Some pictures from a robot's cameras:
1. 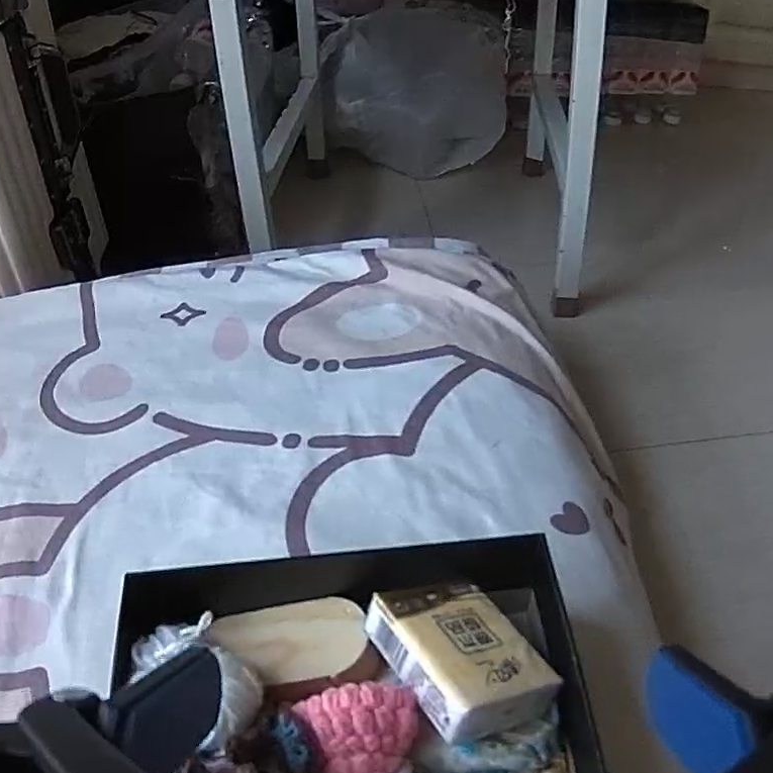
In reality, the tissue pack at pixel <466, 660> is 0.078 m wide.
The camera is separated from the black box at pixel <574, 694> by 0.304 m.
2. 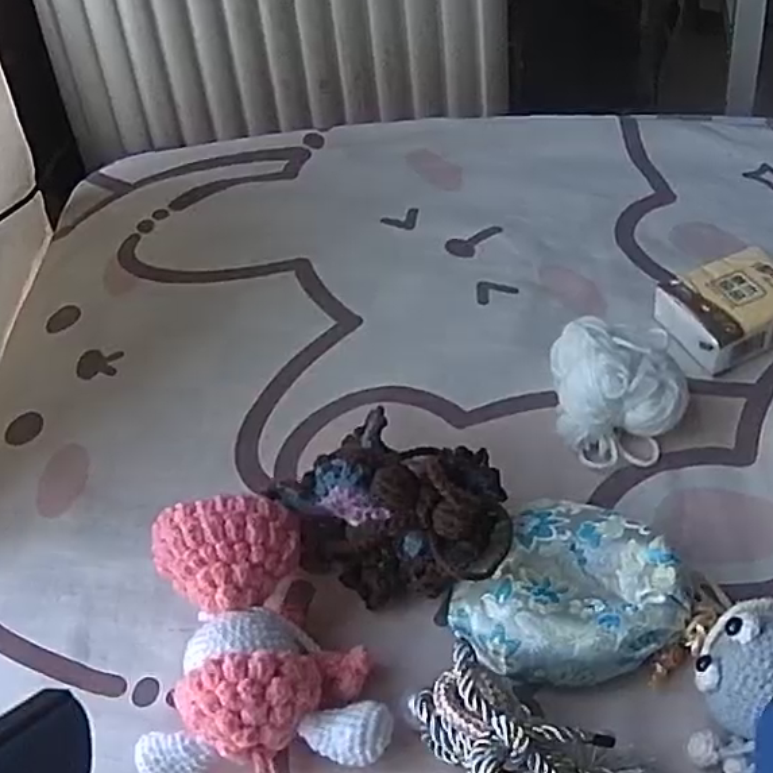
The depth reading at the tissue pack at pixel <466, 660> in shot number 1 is 0.306 m.
